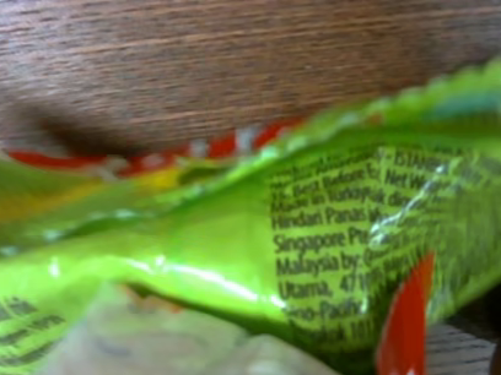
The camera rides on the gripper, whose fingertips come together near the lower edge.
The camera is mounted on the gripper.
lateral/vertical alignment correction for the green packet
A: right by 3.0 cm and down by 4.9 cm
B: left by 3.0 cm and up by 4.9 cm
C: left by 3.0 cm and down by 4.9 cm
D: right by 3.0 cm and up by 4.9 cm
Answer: D: right by 3.0 cm and up by 4.9 cm
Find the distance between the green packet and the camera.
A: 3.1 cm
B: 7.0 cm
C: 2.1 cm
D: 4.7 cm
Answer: B: 7.0 cm
